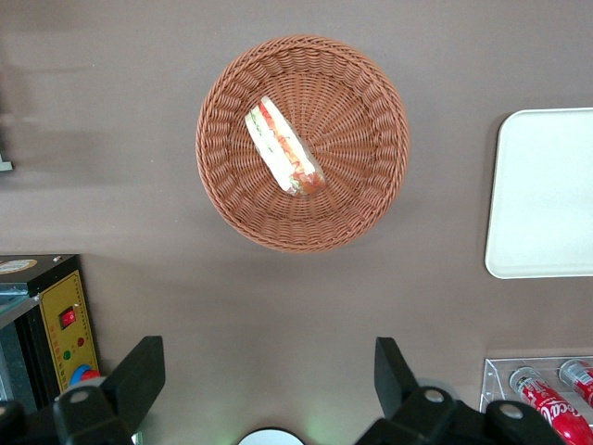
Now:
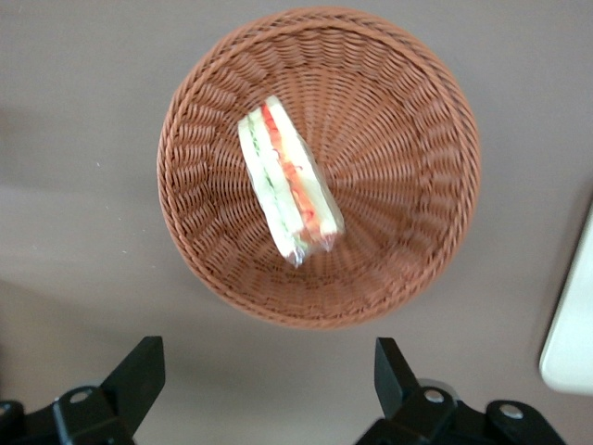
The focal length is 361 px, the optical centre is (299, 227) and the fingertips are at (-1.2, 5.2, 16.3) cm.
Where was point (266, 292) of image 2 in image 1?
[278, 232]
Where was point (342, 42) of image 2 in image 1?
[304, 55]
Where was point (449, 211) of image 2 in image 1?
[393, 156]
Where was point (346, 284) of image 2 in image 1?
[334, 219]
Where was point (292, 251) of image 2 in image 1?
[290, 187]
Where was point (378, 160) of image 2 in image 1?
[342, 130]
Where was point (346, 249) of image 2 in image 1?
[330, 195]
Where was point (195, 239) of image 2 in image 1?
[226, 200]
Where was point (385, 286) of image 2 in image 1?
[360, 214]
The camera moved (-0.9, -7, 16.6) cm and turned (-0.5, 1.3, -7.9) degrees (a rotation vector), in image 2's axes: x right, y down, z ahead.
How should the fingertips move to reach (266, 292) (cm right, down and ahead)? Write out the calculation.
In image 1: (278, 232)
Lens distortion: small
Corrected for the turn = (278, 232) rotated by (0.5, -1.3, 7.9) degrees = (270, 225)
Shift in y = 225 - 292 = -67 px
Pixels from centre = 225 - 227 = -2 px
Depth = (focal length * move down - pixels from centre * move ahead) / shift = (361 * (-7) - (-2) * 16.6) / (-67) = (-2527 - (-33.2)) / (-67) = -2493.8 / (-67) = 37.2 cm
Right of the camera = (x - centre x) * depth / focal length = (266 - 299) * 37.2 / 361 = -3.4 cm
Down from the camera = (y - centre y) * depth / focal length = (292 - 227) * 37.2 / 361 = 6.7 cm
From the fingertips = (right, down, depth) - fingertips = (-3.4, 6.7, 37.2) - (-1.2, 5.2, 16.3) = (-2.2, 1.5, 20.9) cm
Would closing now pinch that exact spot? no
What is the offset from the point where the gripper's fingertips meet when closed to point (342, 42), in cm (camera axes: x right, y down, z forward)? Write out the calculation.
In image 1: (304, 55)
Lens distortion: small
Corrected for the turn = (304, 55) rotated by (0.5, -1.3, 7.9) degrees = (320, 53)
Shift in x = 320 - 342 = -22 px
Pixels from centre = 320 - 299 = 21 px
Depth = (focal length * move right - pixels from centre * move ahead) / shift = (361 * (-0.9) - 21 * 16.6) / (-22) = (-324.9 - 348.6) / (-22) = -673.5 / (-22) = 30.6 cm
Right of the camera = (x - centre x) * depth / focal length = (342 - 299) * 30.6 / 361 = 3.6 cm
Down from the camera = (y - centre y) * depth / focal length = (42 - 227) * 30.6 / 361 = -15.7 cm
From the fingertips = (right, down, depth) - fingertips = (3.6, -15.7, 30.6) - (-1.2, 5.2, 16.3) = (4.8, -20.9, 14.3) cm
Would closing now pinch that exact spot? no
